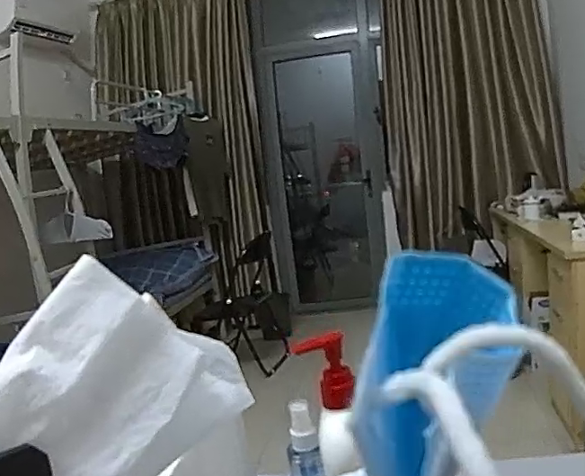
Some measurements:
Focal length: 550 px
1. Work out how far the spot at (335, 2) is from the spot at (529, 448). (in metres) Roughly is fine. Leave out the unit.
3.4
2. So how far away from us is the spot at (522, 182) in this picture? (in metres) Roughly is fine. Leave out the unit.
3.6
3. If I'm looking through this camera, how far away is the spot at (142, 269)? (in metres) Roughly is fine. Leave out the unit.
3.6
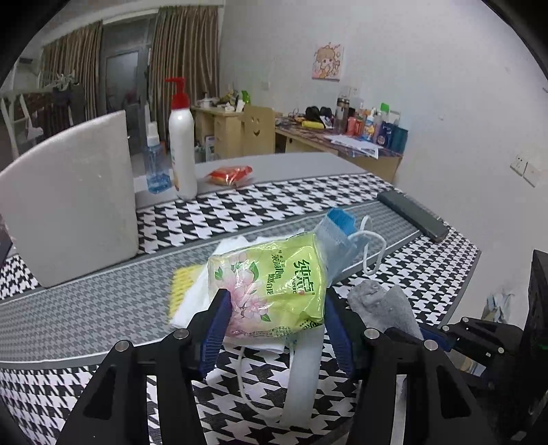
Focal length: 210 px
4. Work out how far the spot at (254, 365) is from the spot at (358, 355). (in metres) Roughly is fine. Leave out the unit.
0.1
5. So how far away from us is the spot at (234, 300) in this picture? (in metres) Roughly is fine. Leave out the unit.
0.1
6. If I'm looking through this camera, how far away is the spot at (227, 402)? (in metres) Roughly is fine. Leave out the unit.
0.1
